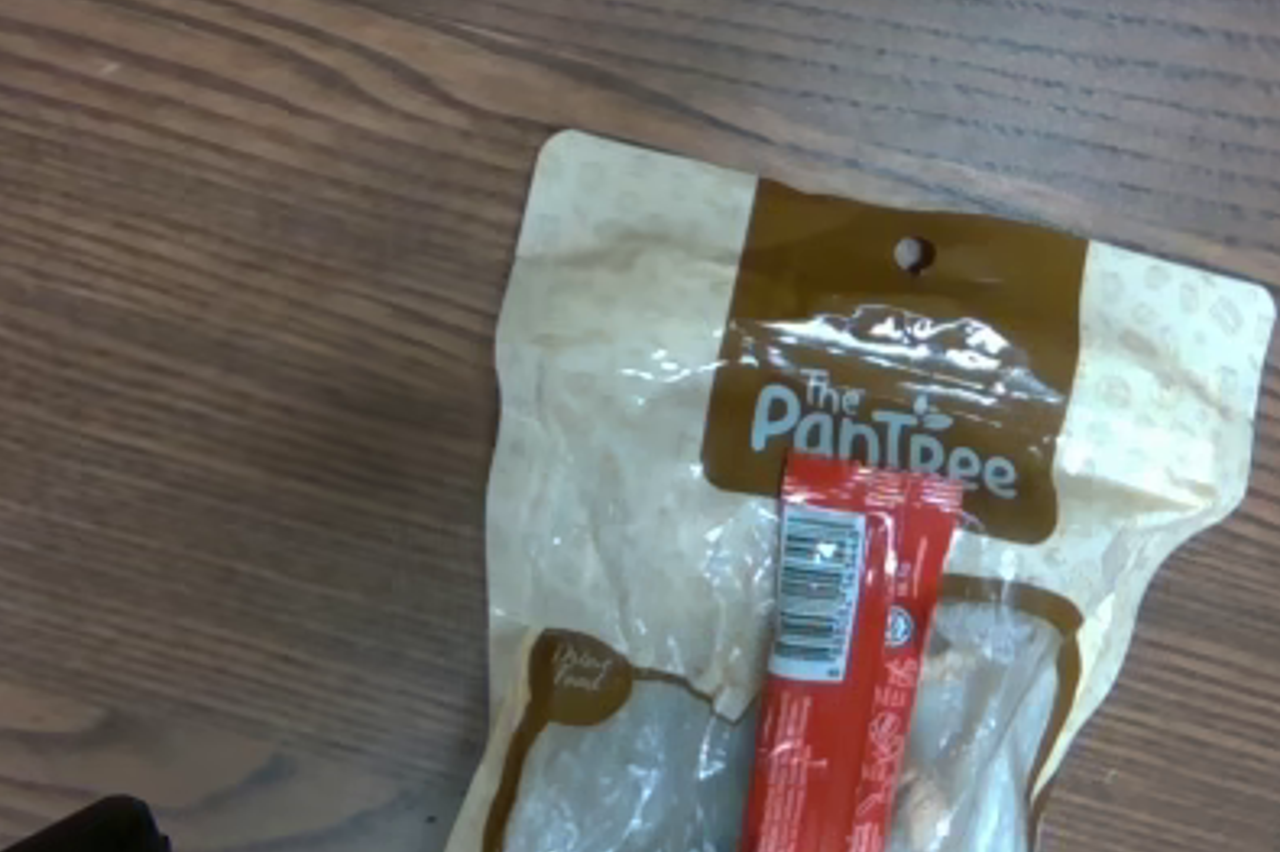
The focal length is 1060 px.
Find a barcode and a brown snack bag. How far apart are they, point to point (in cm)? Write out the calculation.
Barcode: pixel (821, 532), depth ≈ 19.6 cm
Brown snack bag: pixel (750, 319), depth ≈ 20.2 cm
Offset in the image plane ≈ 4.3 cm
Depth offset = 20.2 − 19.6 = 0.6 cm
Straight-line distance = √(offset in the image plane² + depth offset²) = √(4.3² + 0.6²) = 4.3 cm
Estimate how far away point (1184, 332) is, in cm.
21.6
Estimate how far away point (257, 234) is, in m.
0.218
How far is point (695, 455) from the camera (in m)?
0.200
